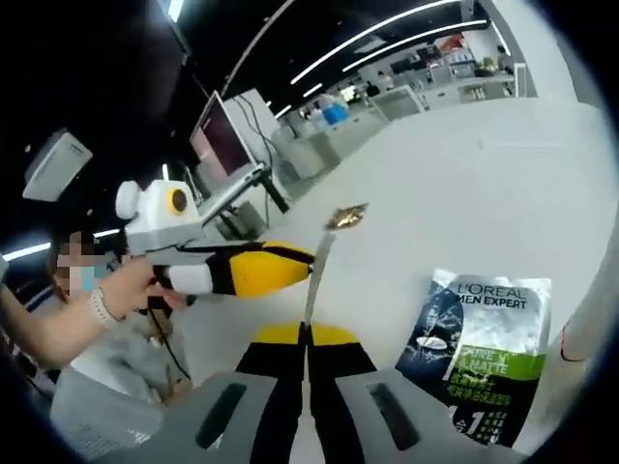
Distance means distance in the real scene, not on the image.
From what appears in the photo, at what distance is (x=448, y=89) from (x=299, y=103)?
3794 millimetres

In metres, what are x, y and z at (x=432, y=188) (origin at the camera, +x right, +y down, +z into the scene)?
(0.189, -0.066, 0.259)

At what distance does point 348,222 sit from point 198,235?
0.720ft

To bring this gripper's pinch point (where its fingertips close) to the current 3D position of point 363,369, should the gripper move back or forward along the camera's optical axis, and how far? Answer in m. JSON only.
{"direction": "back", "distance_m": 0.066}

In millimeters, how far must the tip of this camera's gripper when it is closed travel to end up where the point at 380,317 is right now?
67

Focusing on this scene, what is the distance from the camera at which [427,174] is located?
11.66 inches

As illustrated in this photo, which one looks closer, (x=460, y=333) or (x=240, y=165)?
(x=460, y=333)

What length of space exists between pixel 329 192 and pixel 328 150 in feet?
9.559

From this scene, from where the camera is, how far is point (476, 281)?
12.4cm

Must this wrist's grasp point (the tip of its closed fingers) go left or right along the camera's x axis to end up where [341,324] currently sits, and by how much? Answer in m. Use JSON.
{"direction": "right", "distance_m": 0.023}

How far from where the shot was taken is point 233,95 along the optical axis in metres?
3.762

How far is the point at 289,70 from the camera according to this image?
372.5cm

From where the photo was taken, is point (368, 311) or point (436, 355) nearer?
point (436, 355)

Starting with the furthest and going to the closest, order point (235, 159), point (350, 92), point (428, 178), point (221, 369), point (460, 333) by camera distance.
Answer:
point (350, 92), point (235, 159), point (428, 178), point (221, 369), point (460, 333)

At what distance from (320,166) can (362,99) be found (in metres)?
2.167

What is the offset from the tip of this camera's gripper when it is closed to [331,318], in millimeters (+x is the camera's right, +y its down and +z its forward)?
(14, 30, 63)

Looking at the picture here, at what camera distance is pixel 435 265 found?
0.548 feet

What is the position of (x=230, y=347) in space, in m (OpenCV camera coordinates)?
(-0.099, 0.151, 0.228)

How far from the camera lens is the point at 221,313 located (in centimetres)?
30.8

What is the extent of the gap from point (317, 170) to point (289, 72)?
287.4cm

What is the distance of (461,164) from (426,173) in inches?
2.78

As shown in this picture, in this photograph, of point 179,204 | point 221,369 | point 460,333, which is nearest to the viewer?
point 460,333

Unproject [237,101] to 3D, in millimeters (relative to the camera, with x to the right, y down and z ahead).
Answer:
(-1490, -2884, 3628)

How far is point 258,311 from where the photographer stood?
0.858ft

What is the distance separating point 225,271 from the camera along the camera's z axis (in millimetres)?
132

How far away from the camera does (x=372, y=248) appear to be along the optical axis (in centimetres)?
24.0
